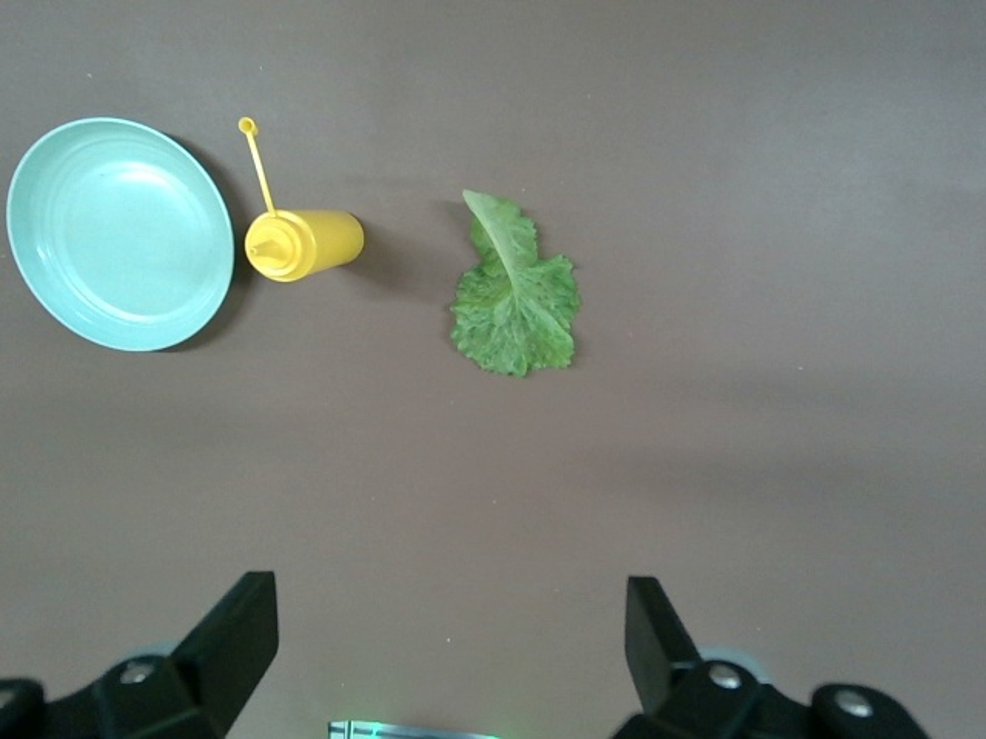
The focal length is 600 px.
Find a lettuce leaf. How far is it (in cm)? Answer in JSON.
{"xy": [515, 296], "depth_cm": 51.7}
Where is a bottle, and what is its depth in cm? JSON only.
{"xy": [305, 244], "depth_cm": 39.8}
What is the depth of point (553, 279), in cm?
52.8
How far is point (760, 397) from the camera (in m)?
0.56
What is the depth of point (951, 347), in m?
0.54
